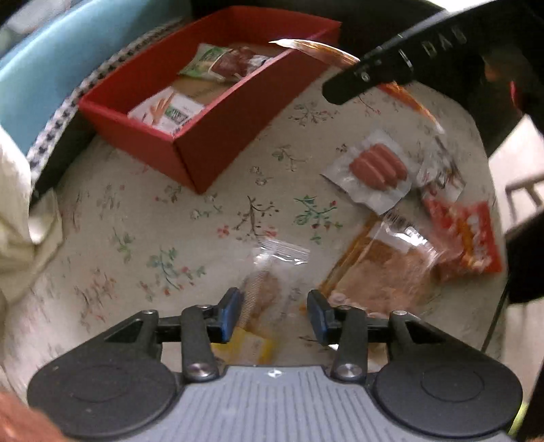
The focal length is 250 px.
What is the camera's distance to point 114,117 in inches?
6.44

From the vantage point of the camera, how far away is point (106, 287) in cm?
17.2

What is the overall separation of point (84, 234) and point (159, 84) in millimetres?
216

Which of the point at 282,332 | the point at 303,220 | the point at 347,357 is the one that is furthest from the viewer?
the point at 303,220

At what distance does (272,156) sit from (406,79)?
0.15 meters

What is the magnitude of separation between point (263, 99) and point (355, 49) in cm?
23.4

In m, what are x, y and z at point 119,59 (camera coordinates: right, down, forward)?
(-0.197, -0.221, 0.219)

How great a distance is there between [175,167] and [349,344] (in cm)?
16.6

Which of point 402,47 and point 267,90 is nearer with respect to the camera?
point 402,47

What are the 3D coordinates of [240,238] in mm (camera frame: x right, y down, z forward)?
(-25, 4, 192)

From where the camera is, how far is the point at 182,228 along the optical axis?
194mm

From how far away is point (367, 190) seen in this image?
21.2 cm

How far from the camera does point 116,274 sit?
177 millimetres

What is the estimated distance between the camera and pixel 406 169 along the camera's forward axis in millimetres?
212

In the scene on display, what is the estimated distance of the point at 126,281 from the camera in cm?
17.5

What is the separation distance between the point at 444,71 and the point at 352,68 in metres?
0.32

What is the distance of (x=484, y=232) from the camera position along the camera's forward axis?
18.9 cm

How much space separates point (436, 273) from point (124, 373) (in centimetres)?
22.6

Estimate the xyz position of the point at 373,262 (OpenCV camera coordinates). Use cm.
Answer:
(7.3, 2.2, 17.5)

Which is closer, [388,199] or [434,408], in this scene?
[434,408]

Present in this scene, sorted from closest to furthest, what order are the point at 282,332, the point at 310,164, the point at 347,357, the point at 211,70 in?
the point at 347,357
the point at 282,332
the point at 310,164
the point at 211,70

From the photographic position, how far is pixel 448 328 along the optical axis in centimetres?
16.8

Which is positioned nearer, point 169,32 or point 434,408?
point 434,408
